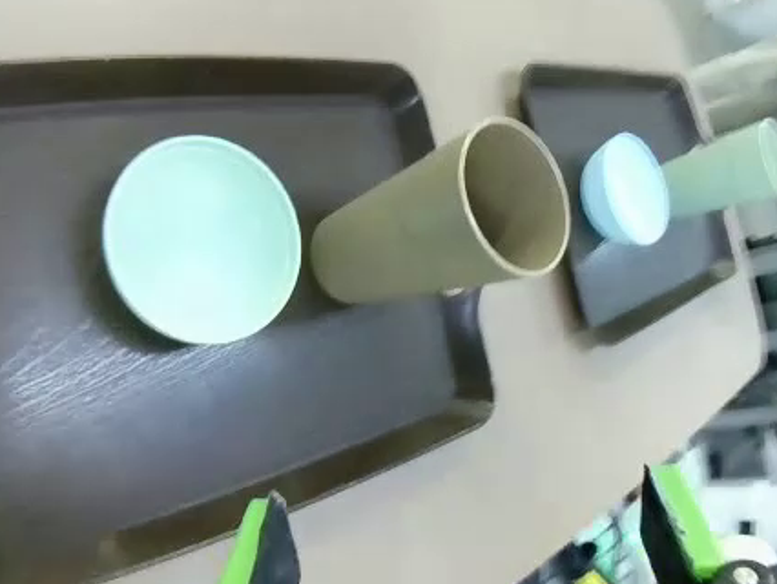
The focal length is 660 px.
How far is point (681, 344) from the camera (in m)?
0.781
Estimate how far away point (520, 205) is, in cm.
39.1
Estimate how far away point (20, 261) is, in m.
0.312
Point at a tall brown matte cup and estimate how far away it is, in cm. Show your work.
Pixel: (411, 239)
Edge pixels: (425, 155), (452, 293)
Size in pixels = sqrt((452 - 425)^2 + (293 - 155)^2) = 141 px
Physical size: about 7.9 cm
Distance from the camera = focal length * physical size / size in pixels = 660 * 7.9 / 141 = 37.0 cm
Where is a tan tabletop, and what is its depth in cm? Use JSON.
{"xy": [593, 402], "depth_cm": 64.4}
